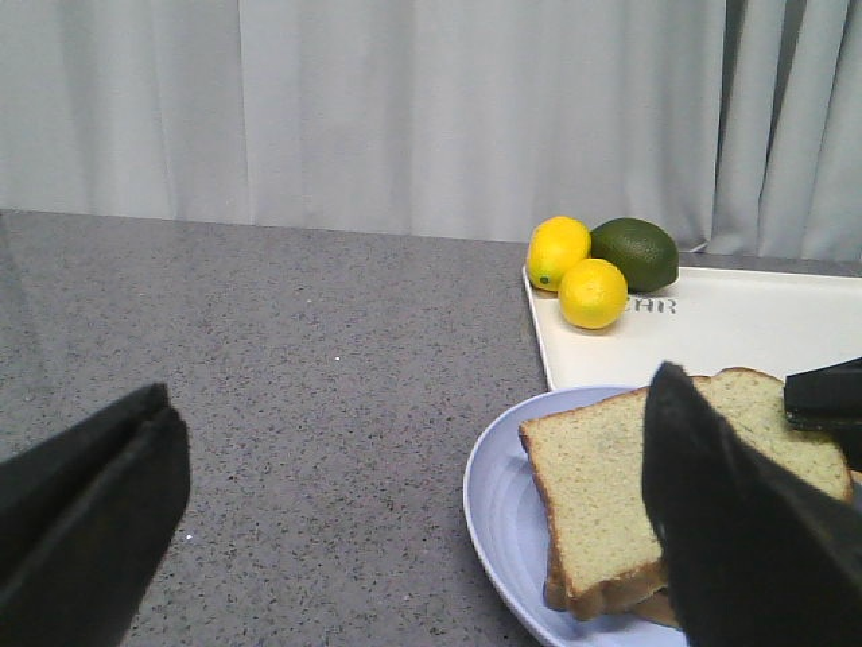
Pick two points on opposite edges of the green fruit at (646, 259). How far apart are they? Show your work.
Physical size ≈ 8.3 cm
Opposite edges: (606, 222), (670, 282)
Size in the image = √((670 − 606)² + (282 − 222)²) = 88 px
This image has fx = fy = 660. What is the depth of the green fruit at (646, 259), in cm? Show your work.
Distance = focal length × physical size / size in the image = 660 × 8.3 / 88 = 62.3 cm
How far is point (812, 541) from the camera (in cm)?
6.9
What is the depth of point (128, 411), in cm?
8.4
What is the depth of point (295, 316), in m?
0.578
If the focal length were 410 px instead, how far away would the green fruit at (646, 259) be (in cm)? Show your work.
Distance = focal length × physical size / size in the image = 410 × 8.3 / 88 = 38.7 cm
